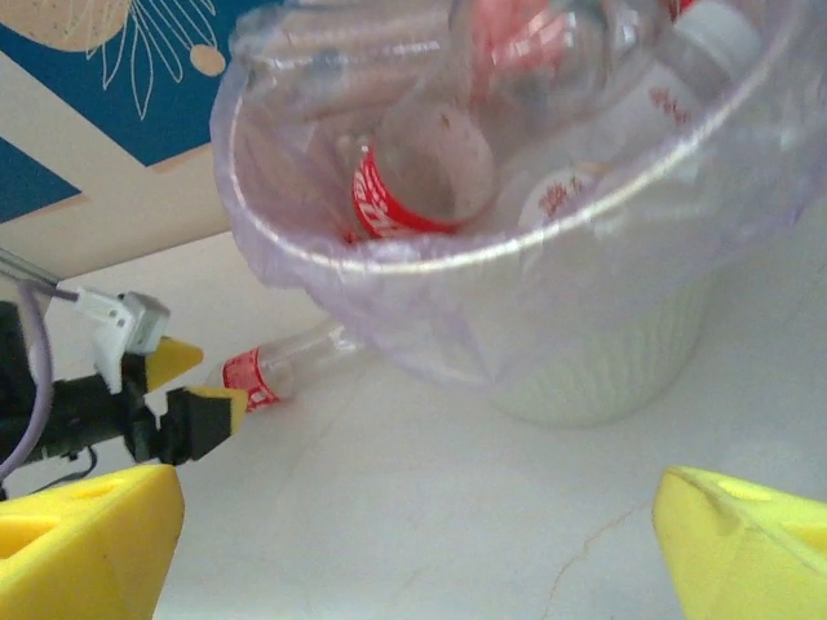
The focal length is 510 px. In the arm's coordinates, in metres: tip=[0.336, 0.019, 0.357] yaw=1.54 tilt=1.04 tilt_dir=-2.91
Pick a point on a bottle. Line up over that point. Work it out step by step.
Bottle: pixel (277, 368)
Spot straight below the gripper: (599, 570)
Offset right in the picture ≈ -0.276 m
Offset up in the picture ≈ 0.183 m
Picture right, in the arm's axes = (cos(yaw), sin(yaw)) = (cos(1.54), sin(1.54)) = (0.031, 1.000)
Picture up, in the arm's axes = (-sin(yaw), cos(yaw)) = (-1.000, 0.031)
Move = offset right * picture right + offset up * picture up = -0.276 * (0.031, 1.000) + 0.183 * (-1.000, 0.031) = (-0.192, -0.270) m
Goal = tip + move = (0.336, 0.019) + (-0.192, -0.270) = (0.144, -0.251) m
Length of the move = sqrt((-0.192)^2 + (-0.270)^2) = 0.331 m
Lined up before moving (within 0.02 m)? 0.331 >= 0.02, so no
